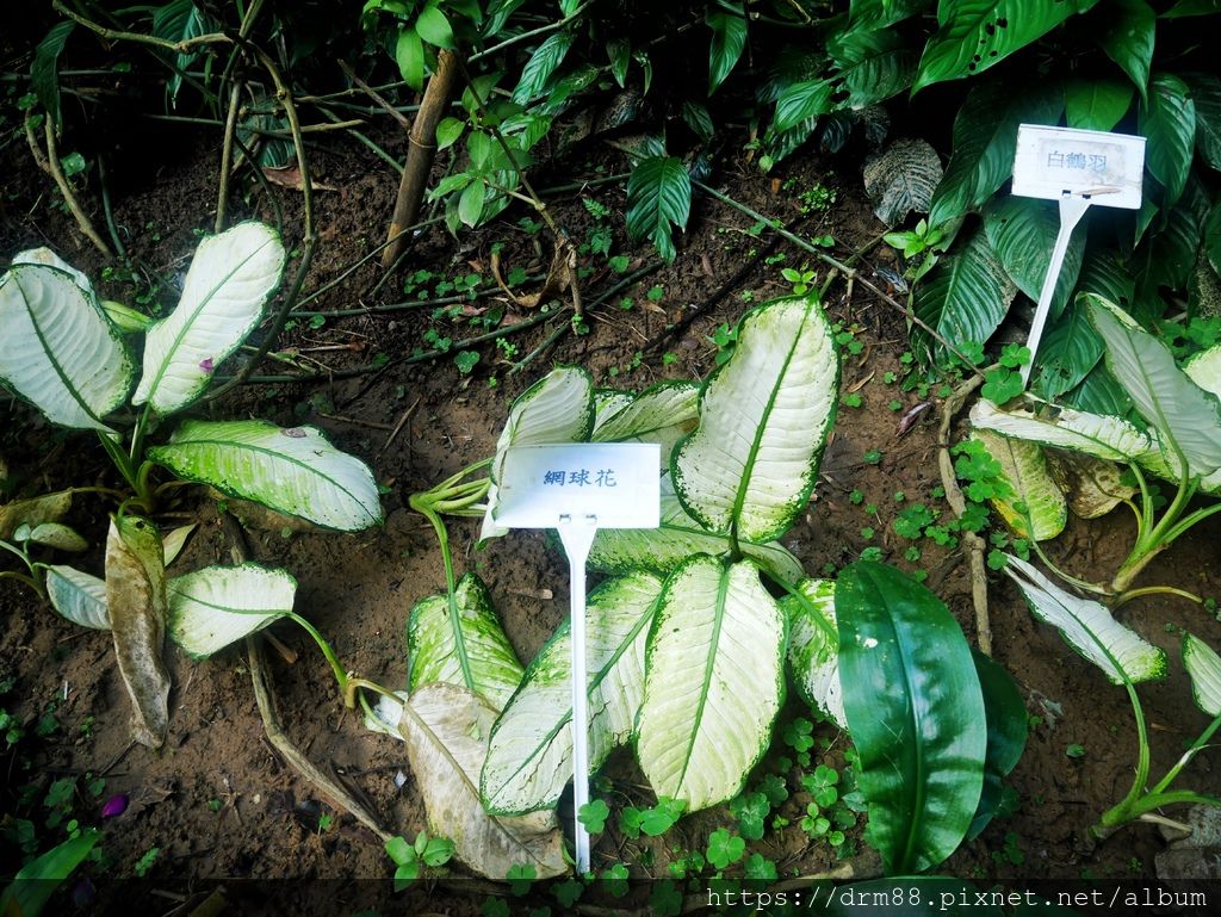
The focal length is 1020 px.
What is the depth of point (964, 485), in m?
0.854
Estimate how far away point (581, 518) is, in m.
0.643
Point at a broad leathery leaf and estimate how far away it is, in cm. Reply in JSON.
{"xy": [909, 714], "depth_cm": 59.1}
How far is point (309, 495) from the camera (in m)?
0.727
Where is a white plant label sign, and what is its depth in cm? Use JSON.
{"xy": [577, 516], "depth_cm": 64.3}
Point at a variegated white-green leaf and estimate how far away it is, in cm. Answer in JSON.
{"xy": [710, 681], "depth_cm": 64.7}
